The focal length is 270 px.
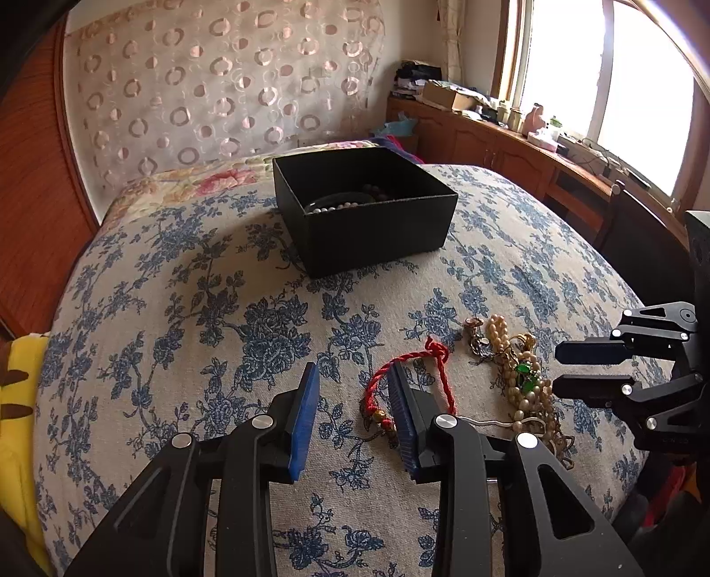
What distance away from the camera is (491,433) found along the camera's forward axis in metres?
0.131

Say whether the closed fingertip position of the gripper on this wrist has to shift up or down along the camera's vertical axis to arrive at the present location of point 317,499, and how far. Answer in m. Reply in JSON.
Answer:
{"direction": "down", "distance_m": 0.061}

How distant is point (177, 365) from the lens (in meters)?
0.148

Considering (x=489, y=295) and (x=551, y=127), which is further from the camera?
(x=551, y=127)

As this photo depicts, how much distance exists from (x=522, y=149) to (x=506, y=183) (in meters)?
1.036

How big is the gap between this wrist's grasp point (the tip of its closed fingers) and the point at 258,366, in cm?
6.2

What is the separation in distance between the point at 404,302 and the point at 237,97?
202.9cm

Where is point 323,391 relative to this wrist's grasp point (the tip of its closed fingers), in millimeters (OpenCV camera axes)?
(-17, 15, 16)

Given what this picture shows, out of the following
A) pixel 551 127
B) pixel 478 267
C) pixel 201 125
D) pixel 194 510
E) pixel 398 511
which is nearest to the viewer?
pixel 194 510

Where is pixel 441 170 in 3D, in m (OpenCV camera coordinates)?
(0.141, -0.213, 0.389)

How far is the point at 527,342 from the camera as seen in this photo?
167 mm

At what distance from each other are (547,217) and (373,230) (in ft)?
1.053

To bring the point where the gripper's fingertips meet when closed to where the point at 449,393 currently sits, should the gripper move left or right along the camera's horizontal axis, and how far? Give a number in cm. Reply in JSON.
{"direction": "right", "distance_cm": 5.5}

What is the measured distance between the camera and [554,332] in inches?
7.17

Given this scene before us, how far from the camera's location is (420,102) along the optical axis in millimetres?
1562

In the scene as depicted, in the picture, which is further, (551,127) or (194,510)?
(551,127)

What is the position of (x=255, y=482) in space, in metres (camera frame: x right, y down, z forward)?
(-0.024, 0.044, 0.053)

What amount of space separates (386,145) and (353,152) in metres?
1.239

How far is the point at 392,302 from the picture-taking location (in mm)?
194

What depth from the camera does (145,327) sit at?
0.538 ft

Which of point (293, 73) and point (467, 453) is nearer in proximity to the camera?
point (467, 453)

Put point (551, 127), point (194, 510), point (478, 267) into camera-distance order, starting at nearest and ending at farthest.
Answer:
point (194, 510), point (478, 267), point (551, 127)

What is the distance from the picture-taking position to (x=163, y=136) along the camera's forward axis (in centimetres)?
129.5

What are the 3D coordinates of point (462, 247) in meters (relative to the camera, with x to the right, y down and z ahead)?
(0.104, -0.053, 0.247)

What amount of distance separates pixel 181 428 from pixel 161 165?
84.23 inches

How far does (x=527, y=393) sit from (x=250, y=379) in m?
0.168

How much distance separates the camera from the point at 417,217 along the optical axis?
7.87 inches
